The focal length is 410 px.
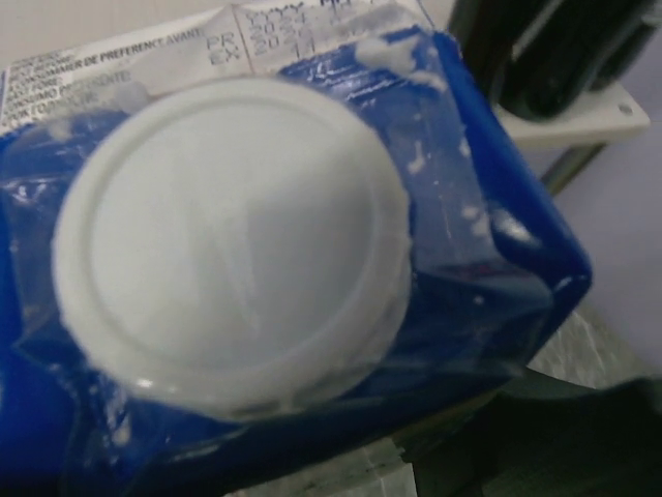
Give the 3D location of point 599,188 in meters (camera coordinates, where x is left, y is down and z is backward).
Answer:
(-0.405, -0.093, -0.601)

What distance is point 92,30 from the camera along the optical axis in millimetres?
267

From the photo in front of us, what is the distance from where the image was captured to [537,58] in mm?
270

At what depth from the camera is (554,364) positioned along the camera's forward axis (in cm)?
59.6

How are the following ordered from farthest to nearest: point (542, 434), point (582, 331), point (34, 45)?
point (582, 331) > point (34, 45) > point (542, 434)

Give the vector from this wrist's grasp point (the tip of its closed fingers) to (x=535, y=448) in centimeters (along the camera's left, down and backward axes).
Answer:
(-2.1, -0.3, 12.0)

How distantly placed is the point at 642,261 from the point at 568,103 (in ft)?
1.43

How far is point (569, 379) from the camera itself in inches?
23.17

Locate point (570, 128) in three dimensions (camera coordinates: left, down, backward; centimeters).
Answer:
(-18.3, -9.3, -30.5)

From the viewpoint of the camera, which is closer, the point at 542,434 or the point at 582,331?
the point at 542,434

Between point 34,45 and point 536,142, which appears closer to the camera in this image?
point 34,45

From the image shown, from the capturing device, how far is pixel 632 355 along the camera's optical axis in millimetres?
629

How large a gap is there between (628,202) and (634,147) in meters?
0.08

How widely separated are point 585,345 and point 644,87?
371 millimetres

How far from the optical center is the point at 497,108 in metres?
0.30

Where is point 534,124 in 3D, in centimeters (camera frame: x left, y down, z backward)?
(-15.2, -9.4, -29.8)

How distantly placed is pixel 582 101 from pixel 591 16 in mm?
99

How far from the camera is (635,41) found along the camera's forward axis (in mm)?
303

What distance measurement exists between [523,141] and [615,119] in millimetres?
99

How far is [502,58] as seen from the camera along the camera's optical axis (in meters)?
0.24

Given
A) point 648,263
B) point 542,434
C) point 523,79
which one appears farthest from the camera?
point 648,263

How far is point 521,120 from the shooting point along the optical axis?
29.7 cm

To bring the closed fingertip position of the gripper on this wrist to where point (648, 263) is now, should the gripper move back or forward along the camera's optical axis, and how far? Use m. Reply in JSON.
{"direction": "forward", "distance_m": 0.439}

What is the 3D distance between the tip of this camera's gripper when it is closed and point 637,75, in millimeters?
582

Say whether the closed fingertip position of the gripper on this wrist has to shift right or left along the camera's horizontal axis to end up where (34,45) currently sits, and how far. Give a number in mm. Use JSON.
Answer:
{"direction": "left", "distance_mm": 178}

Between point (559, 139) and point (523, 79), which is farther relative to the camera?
point (559, 139)
